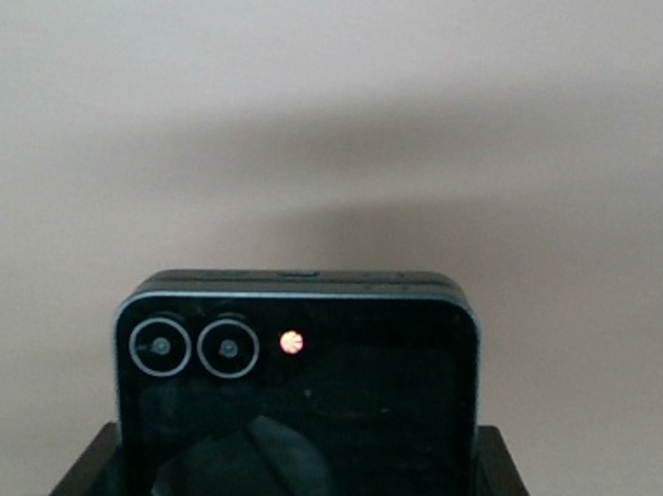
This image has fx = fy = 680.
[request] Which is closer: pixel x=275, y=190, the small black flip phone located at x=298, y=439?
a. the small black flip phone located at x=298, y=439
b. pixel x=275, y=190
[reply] a. the small black flip phone located at x=298, y=439
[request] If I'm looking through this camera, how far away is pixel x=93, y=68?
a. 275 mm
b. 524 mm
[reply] a. 275 mm
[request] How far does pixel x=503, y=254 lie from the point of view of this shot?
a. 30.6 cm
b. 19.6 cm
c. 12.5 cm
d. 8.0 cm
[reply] a. 30.6 cm
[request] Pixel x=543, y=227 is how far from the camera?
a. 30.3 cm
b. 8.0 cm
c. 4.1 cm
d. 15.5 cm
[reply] a. 30.3 cm
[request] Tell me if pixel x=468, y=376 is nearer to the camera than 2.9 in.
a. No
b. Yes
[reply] a. No
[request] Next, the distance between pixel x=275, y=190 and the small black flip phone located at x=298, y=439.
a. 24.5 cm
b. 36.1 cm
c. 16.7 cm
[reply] c. 16.7 cm
